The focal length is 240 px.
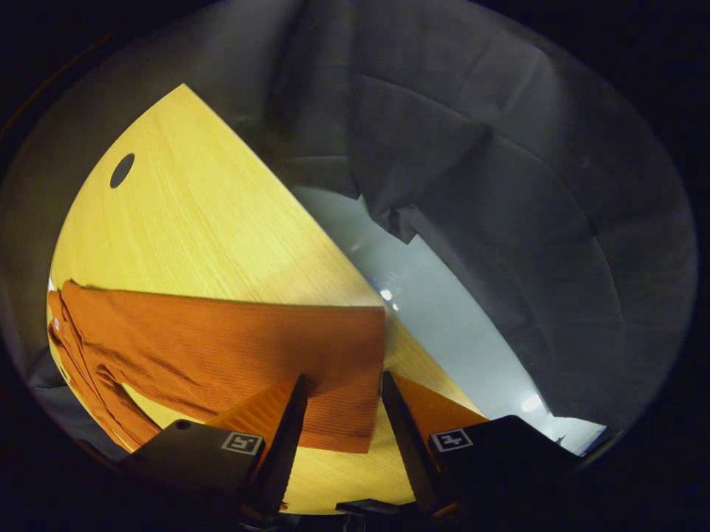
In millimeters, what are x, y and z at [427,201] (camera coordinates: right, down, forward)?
(215, -217, 658)

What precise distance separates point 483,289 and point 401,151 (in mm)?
584

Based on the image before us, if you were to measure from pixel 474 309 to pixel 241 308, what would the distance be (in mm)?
977

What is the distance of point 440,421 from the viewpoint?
0.080m

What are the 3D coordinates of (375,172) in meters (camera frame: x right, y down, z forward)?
(0.064, -0.320, 0.664)

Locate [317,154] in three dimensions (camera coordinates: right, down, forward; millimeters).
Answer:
(-115, -408, 678)

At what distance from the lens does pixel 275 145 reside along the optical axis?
1.975ft

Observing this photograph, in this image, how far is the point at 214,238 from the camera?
156mm

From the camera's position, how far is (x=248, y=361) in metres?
0.144

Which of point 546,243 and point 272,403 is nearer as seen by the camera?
point 272,403

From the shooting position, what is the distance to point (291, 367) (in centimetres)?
14.2

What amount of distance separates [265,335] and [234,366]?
0.042 metres

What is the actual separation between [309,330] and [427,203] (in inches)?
24.77

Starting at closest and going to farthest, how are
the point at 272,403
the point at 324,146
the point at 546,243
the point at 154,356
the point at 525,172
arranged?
the point at 272,403 → the point at 154,356 → the point at 525,172 → the point at 546,243 → the point at 324,146

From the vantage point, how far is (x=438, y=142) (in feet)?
1.468

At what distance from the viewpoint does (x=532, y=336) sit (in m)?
0.715

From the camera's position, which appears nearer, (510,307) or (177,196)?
(177,196)

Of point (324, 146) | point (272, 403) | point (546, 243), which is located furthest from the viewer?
point (324, 146)

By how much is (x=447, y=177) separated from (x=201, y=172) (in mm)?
546

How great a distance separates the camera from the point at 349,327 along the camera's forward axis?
14.3 centimetres

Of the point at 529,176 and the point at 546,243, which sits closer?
the point at 529,176

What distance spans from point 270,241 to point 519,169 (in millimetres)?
487

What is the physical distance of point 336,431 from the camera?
0.449 feet
